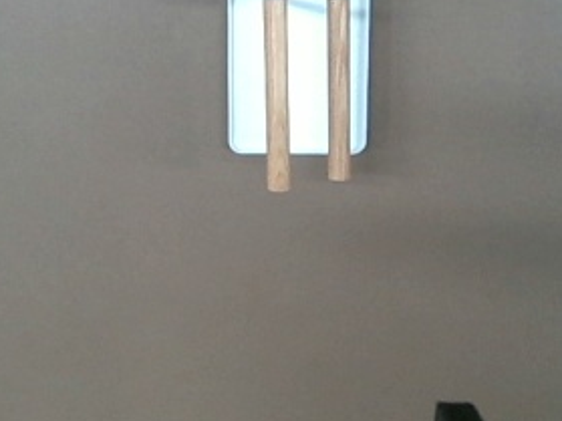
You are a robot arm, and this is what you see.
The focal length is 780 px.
The 3D distance between the point at (498, 347) and the point at (395, 242) comes to 0.121 m.
The depth of the point at (198, 270) is 0.629 m.
From the viewpoint of this photo, the point at (363, 220) is 0.616 m away.
